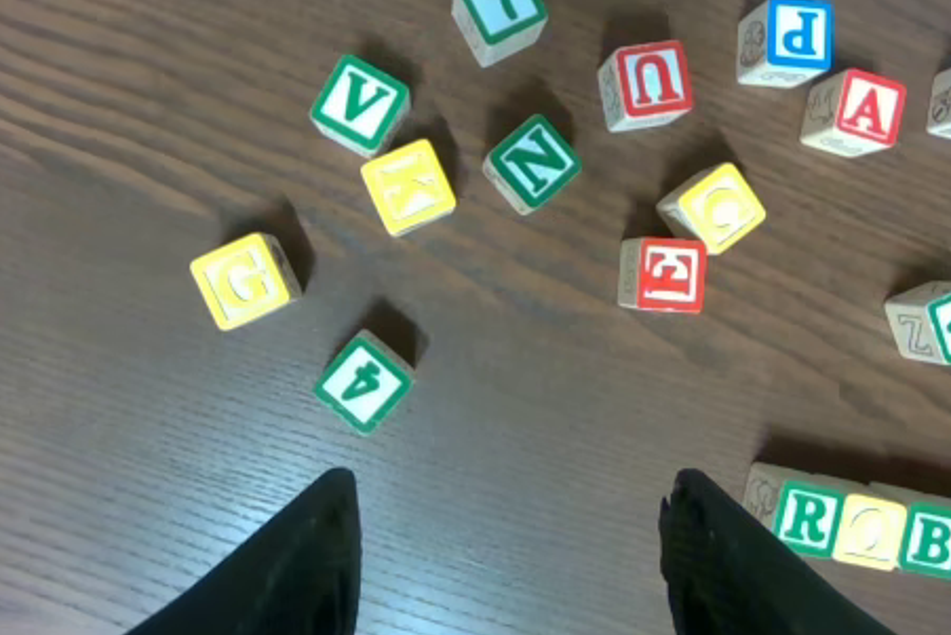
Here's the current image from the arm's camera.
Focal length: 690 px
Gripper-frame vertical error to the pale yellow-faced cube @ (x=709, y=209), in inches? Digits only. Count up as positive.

-1.3

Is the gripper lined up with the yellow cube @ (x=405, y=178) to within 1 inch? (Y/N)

N.

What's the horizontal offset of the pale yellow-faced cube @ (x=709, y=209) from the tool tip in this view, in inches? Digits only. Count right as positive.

3.4

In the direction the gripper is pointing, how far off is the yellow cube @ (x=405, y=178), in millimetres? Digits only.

192

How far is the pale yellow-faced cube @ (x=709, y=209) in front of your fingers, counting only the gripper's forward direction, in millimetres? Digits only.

201

